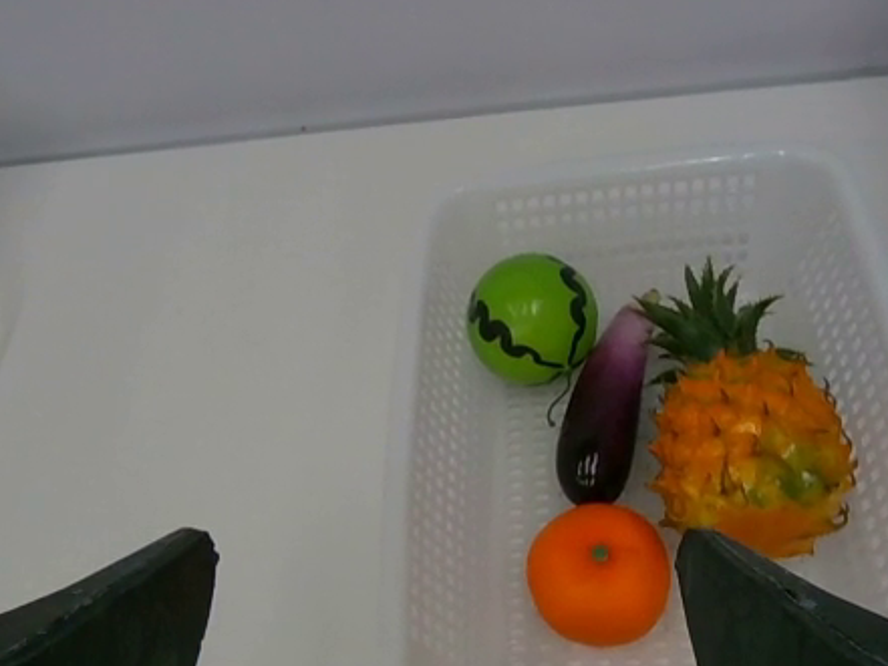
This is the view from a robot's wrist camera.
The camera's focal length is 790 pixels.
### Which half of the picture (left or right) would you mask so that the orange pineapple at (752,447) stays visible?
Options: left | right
left

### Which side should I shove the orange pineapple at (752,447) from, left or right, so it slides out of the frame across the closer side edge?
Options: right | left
left

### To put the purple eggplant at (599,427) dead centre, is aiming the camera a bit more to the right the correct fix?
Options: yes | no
yes

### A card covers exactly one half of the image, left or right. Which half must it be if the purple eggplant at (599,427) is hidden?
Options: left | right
right

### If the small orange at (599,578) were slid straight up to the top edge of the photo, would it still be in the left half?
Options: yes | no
no

